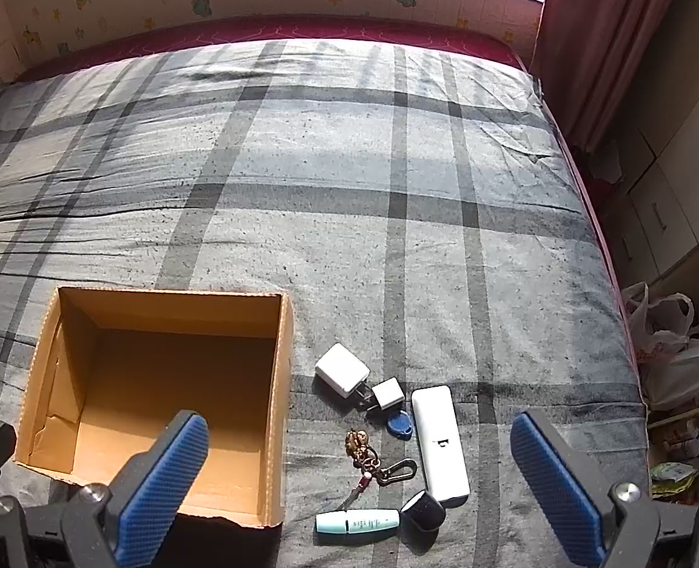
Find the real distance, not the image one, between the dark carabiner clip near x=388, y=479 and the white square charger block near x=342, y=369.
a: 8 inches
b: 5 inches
b
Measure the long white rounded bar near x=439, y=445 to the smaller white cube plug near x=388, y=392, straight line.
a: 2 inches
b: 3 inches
b
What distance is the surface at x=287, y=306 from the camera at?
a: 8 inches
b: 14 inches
b
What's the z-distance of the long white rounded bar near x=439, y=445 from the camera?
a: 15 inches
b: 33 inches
a
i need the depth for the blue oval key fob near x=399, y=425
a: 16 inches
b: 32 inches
a
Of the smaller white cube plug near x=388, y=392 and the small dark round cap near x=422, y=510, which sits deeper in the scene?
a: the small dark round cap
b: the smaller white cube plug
b
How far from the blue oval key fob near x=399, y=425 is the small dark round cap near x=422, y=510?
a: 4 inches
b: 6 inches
a
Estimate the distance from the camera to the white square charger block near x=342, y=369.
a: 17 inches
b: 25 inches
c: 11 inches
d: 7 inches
a
